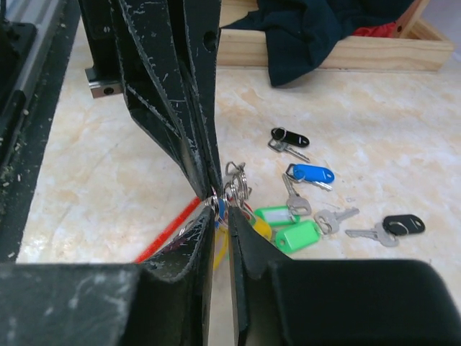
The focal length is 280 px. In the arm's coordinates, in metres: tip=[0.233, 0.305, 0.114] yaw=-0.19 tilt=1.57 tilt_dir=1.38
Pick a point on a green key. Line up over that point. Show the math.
Green key: pixel (293, 238)
Spot straight below the gripper: (203, 282)
Gap right in the picture ≈ 0.079 m
Gap up in the picture ≈ 0.042 m
Picture right, in the arm's axes = (cos(yaw), sin(yaw)) = (cos(-0.19), sin(-0.19)) = (0.982, -0.189)
Picture up, in the arm's axes = (-sin(yaw), cos(yaw)) = (0.189, 0.982)
Move = gap right · picture right + gap up · picture up = 0.079 · (0.982, -0.189) + 0.042 · (0.189, 0.982) = (0.086, 0.026) m
Goal = tip + move = (0.233, 0.305) + (0.086, 0.026) = (0.319, 0.331) m
Distance to move = √(0.086² + 0.026²) = 0.090 m
Lined up before moving (within 0.02 m)? 0.090 ≥ 0.02, so no
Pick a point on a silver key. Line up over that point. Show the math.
Silver key: pixel (378, 233)
Spot straight below the gripper: (203, 282)
Gap right in the picture ≈ 0.171 m
Gap up in the picture ≈ 0.054 m
Picture right, in the arm's axes = (cos(yaw), sin(yaw)) = (cos(-0.19), sin(-0.19)) = (0.982, -0.189)
Picture up, in the arm's axes = (-sin(yaw), cos(yaw)) = (0.189, 0.982)
Move = gap right · picture right + gap up · picture up = 0.171 · (0.982, -0.189) + 0.054 · (0.189, 0.982) = (0.178, 0.021) m
Goal = tip + move = (0.233, 0.305) + (0.178, 0.021) = (0.411, 0.326) m
Distance to move = √(0.178² + 0.021²) = 0.179 m
Lined up before moving (within 0.02 m)? 0.179 ≥ 0.02, so no
